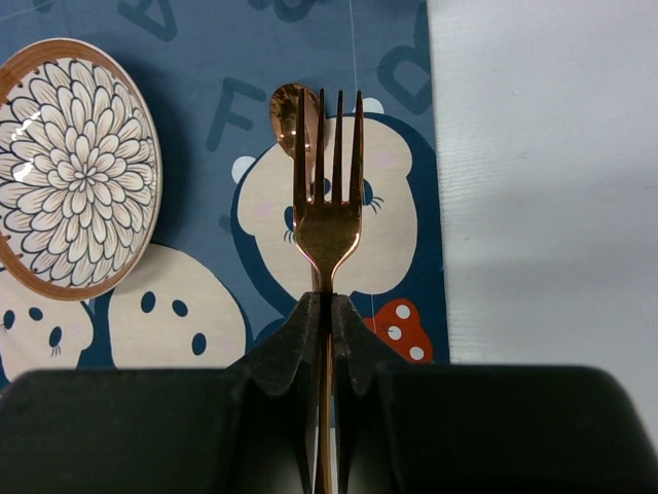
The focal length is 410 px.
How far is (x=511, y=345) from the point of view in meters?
0.254

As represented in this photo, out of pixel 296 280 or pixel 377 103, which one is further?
pixel 296 280

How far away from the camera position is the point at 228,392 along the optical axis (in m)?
0.041

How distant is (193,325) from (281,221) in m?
0.116

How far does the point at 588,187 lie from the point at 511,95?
0.071 m

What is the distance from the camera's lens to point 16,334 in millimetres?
395

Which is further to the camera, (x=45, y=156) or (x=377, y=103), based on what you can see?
(x=45, y=156)

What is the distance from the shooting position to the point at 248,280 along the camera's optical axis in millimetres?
309

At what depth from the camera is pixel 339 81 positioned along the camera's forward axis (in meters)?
0.273

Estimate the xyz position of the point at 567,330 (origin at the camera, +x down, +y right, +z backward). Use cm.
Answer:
(5.2, 14.6, -24.3)

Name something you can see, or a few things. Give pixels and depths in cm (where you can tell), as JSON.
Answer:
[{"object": "copper spoon", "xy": [292, 111]}, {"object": "copper fork", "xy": [328, 228], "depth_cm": 13.8}, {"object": "blue bear placemat", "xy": [206, 63], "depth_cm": 30.4}]

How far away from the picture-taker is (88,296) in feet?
1.043

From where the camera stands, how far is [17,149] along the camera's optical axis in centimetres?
35.7

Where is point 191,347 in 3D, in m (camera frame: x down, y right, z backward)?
(0.083, -0.109, -0.330)

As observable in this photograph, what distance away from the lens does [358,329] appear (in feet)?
0.344

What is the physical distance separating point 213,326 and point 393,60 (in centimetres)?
23.5

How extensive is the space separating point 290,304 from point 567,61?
23.3 cm

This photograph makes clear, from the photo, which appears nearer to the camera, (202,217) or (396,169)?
(396,169)
